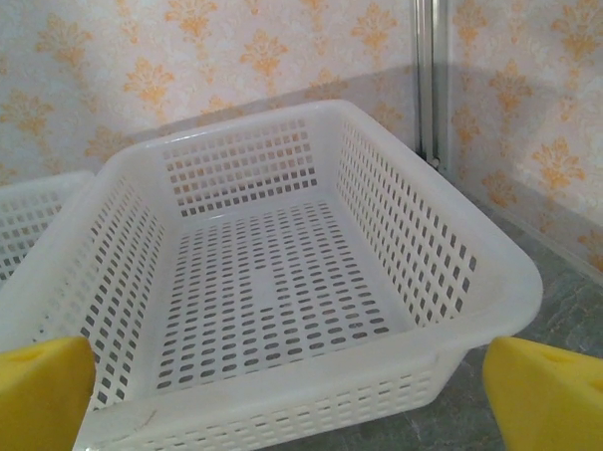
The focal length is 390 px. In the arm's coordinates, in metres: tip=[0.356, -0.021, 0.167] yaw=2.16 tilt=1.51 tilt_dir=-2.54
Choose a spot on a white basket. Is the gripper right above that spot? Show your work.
White basket: pixel (274, 279)
Going straight down, the gripper lands: below the picture
Offset right in the picture ≈ -0.043 m
Offset up in the picture ≈ 0.208 m
Picture right, in the arm's axes = (cos(yaw), sin(yaw)) = (cos(2.16), sin(2.16)) = (-0.556, 0.831)
Picture up, in the arm's axes = (-sin(yaw), cos(yaw)) = (-0.831, -0.556)
Move = offset right × picture right + offset up × picture up = -0.043 × (-0.556, 0.831) + 0.208 × (-0.831, -0.556) = (-0.149, -0.151) m
New position = tip + move = (0.356, -0.021) + (-0.149, -0.151) = (0.207, -0.172) m
Distance to move = √((-0.149)² + (-0.151)²) = 0.212 m
Lined up (within 0.02 m)? 0.212 ≥ 0.02, so no
